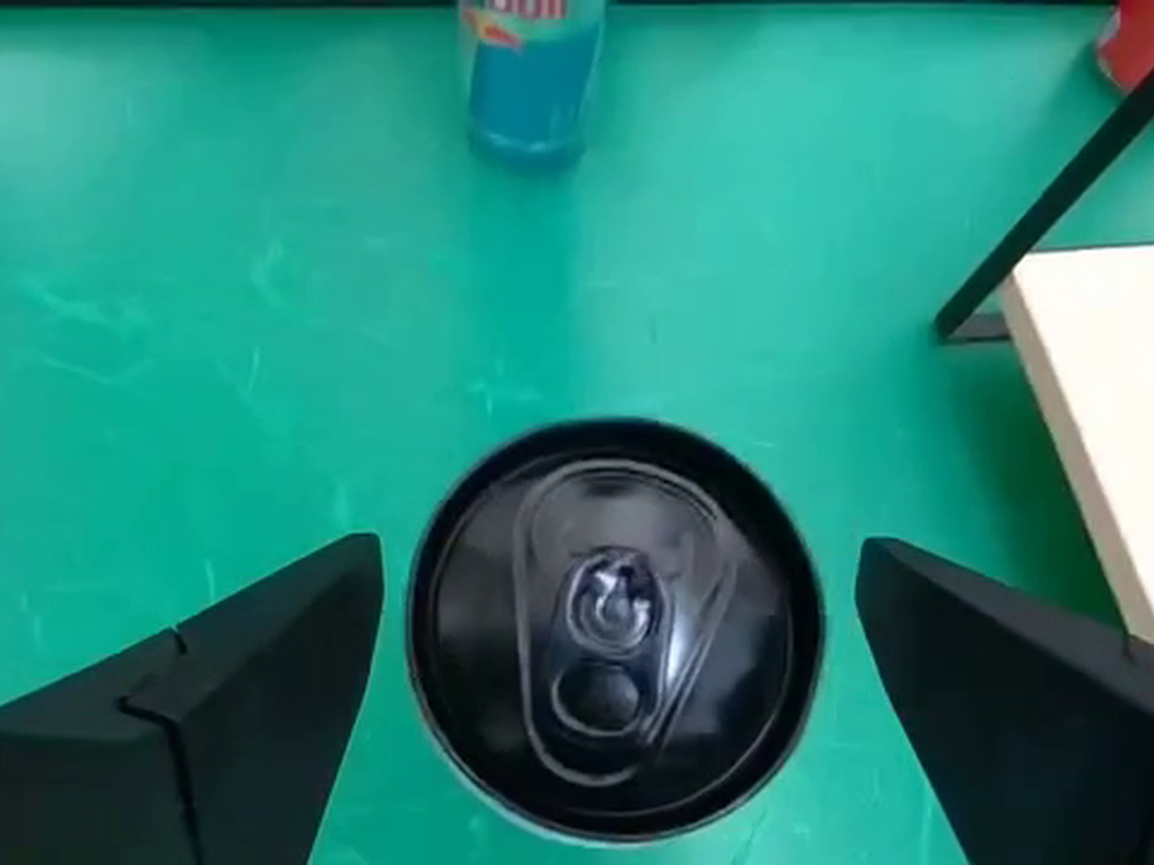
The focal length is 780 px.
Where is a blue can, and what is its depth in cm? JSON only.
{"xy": [530, 37], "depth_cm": 27.1}
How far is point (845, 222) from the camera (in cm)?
32.4
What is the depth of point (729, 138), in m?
0.337
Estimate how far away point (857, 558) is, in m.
0.268
